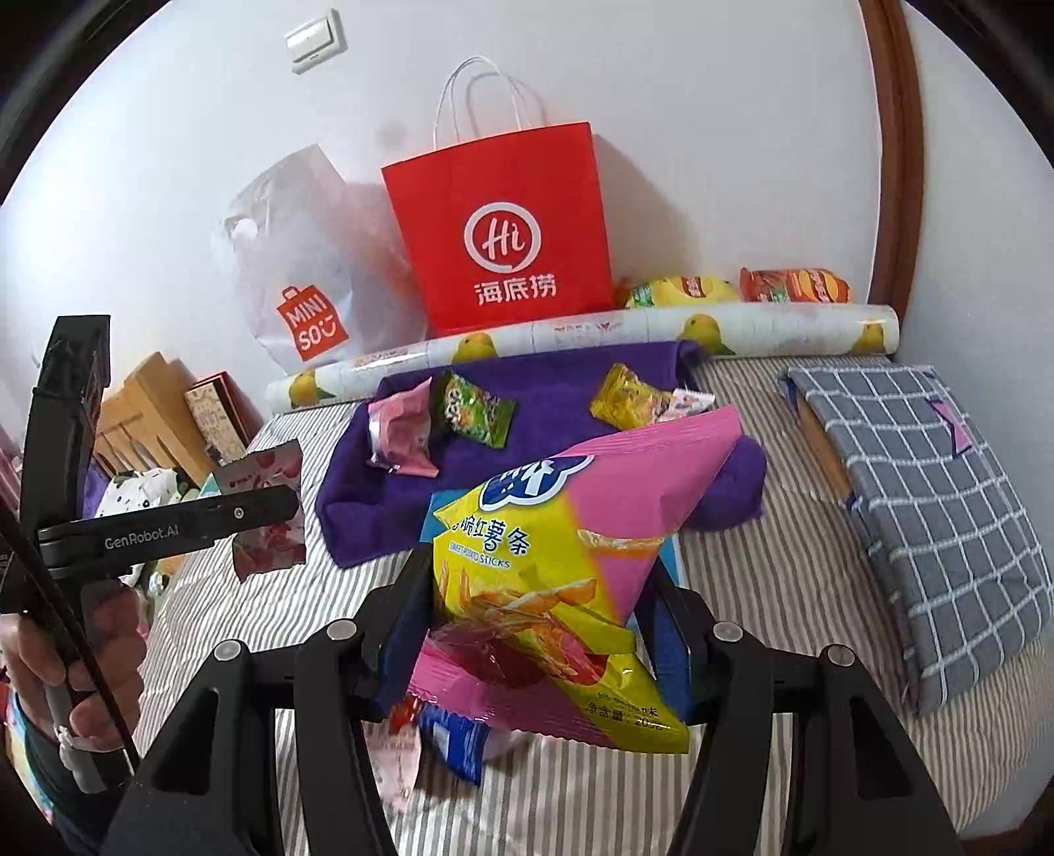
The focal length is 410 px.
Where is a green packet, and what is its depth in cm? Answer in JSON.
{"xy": [477, 414], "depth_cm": 37.1}
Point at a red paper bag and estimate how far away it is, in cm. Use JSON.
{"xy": [499, 218], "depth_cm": 38.4}
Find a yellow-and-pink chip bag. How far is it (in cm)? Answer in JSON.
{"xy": [547, 554], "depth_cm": 8.9}
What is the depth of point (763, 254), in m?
0.479
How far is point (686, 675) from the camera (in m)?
0.068
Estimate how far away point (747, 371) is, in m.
0.410
